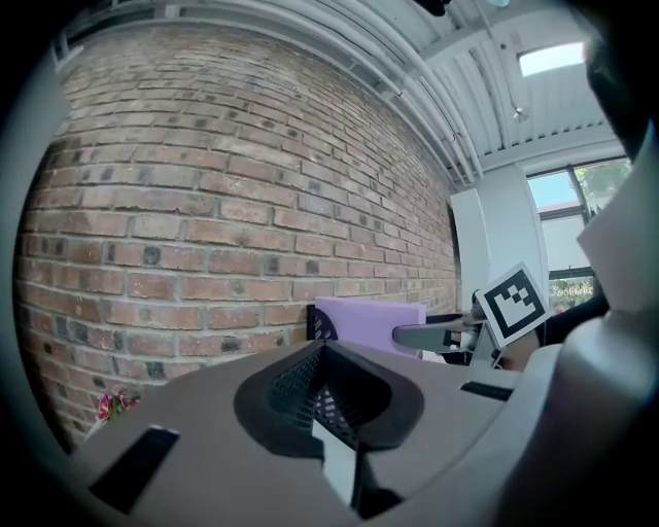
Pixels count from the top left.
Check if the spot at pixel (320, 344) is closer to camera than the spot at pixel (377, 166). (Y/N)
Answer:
Y
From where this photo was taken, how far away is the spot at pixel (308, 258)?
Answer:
Approximately 40.2 centimetres
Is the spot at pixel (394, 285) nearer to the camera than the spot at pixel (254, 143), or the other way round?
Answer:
The spot at pixel (254, 143)
